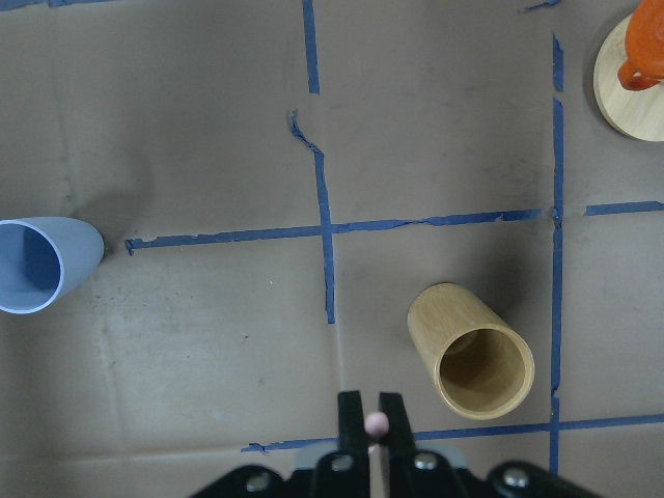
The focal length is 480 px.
Ranking pixel (513,481) and pixel (229,243) by depth, the farther comes out as pixel (229,243).
The estimated depth of pixel (151,36) from the camera is 45.5 centimeters.
In this image, the depth of pixel (23,299) is roughly 42.0 centimeters.
The camera's distance to pixel (347,358) comes out to 51.5 centimeters.
